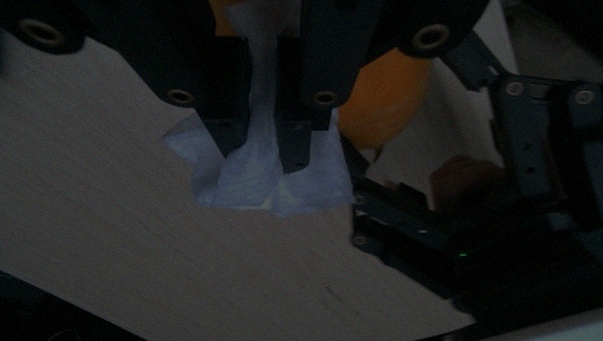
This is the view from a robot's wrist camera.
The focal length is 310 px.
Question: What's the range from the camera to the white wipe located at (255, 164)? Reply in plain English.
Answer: The white wipe located at (255, 164) lies at roughly 87 millimeters from the camera.

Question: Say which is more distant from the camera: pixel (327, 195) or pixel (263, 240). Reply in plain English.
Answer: In terms of distance to the camera, between pixel (327, 195) and pixel (263, 240) the larger belongs to pixel (263, 240).

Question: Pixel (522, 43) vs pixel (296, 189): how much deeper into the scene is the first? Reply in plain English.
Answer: The additional distance from the camera to pixel (522, 43), beyond pixel (296, 189), is 179 millimeters.

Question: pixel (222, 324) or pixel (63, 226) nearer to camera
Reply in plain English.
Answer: Out of pixel (222, 324) and pixel (63, 226), closest to the camera is pixel (63, 226).

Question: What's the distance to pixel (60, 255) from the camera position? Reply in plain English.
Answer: The range from the camera to pixel (60, 255) is 373 millimeters.

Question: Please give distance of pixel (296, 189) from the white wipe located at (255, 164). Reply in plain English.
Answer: The estimated distance from the white wipe located at (255, 164) to pixel (296, 189) is 19 millimeters.

